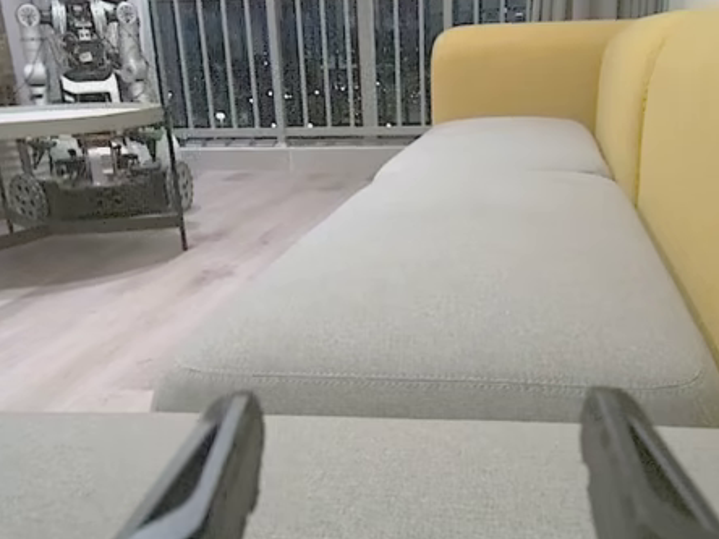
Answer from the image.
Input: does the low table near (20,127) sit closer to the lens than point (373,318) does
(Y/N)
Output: N
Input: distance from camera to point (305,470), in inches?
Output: approximately 18.5in
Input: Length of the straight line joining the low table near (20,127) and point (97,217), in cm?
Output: approximately 75.7cm
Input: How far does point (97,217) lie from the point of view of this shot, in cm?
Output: approximately 279.3cm
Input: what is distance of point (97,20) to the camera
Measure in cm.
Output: approximately 275.4cm
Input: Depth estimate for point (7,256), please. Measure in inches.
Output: approximately 97.9in
